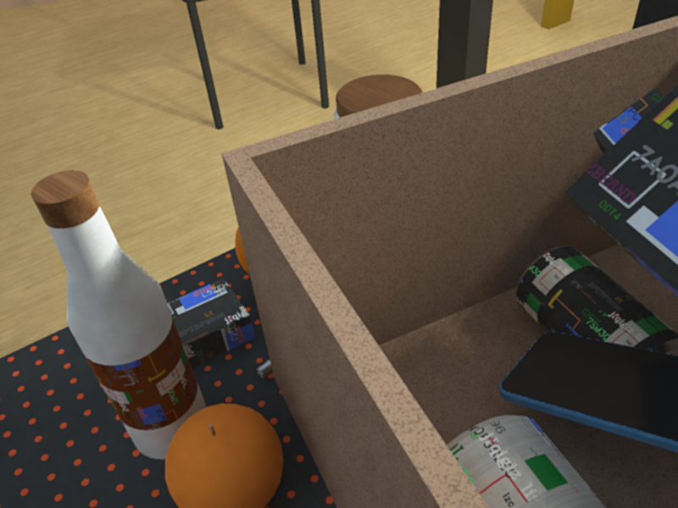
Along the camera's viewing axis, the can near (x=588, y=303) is 46 cm out.
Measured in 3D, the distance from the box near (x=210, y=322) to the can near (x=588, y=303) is 30 cm.
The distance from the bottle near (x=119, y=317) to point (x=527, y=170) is 31 cm.
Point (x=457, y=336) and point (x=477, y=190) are 14 cm apart.
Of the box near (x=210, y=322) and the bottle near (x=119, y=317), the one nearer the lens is the bottle.
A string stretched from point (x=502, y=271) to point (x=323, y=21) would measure 247 cm.
